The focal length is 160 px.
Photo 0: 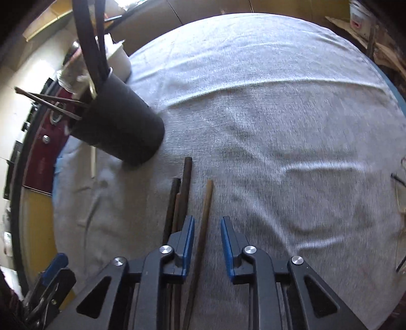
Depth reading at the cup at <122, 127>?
~12.8 cm
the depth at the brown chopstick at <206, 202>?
~14.2 cm
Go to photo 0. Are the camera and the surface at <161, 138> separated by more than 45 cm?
no
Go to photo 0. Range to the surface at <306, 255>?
~9.9 cm
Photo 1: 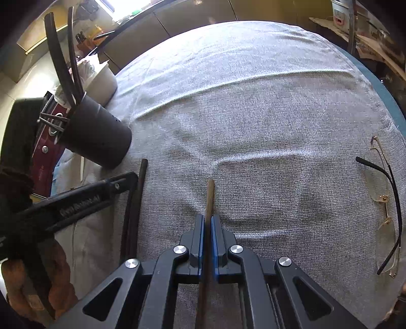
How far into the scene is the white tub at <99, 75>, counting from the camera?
~25.6 cm
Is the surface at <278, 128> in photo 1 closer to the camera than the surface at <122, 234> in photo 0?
yes
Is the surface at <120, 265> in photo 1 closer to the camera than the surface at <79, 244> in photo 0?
yes
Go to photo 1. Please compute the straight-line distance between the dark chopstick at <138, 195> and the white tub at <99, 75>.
~34.3 cm
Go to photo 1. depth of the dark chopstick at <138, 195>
~16.9 cm
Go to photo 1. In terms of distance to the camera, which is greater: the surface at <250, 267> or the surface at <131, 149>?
the surface at <131, 149>
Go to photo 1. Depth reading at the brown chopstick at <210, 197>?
~13.6 cm
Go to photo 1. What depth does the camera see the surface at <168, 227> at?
~14.4 cm
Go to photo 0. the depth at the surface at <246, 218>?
~12.7 cm
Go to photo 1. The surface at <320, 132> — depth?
~11.6 cm
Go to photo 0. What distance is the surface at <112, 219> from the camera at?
~18.2 cm
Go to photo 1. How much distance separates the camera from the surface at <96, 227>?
~18.8 cm
